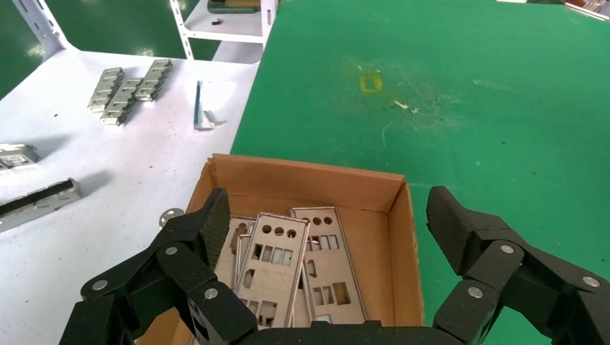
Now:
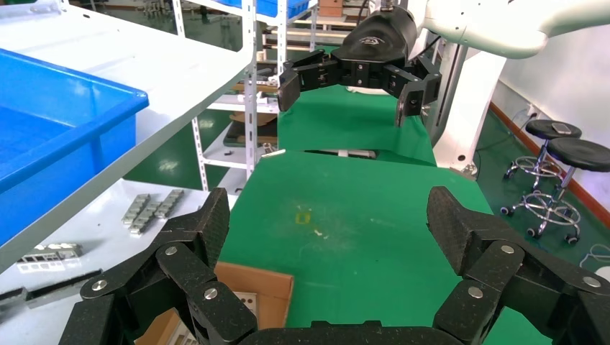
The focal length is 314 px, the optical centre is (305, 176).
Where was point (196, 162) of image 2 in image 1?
[176, 40]
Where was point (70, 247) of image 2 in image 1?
[17, 149]
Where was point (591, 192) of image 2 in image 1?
out of view
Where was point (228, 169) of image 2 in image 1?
[220, 43]
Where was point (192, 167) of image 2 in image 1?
[173, 47]
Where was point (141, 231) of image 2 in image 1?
[120, 120]
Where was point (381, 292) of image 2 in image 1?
[527, 190]
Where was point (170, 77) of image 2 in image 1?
out of view
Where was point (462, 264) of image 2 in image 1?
on the gripper
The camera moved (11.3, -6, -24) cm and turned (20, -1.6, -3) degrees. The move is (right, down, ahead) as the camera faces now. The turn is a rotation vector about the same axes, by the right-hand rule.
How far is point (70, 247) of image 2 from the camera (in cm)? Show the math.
Match in image 1: (17, 149)
Lens distortion: small
With the camera's turn undone = (17, 149) rotated by (-20, 1.6, 3) degrees = (25, 245)
Disparity in x = 25 − 70 = -45 px
Pixels from centre = 25 − 305 = -280 px
Depth = (focal length × move right − pixels from centre × move ahead) / disparity = (314 × 11.3 − (-280) × (-24)) / (-45) = (3548.2 − 6720) / (-45) = -3171.8 / (-45) = 70.5 cm
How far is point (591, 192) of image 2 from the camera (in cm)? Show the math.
Match in image 1: out of view, so can't triangulate
Depth by eye ≈ 225.0 cm
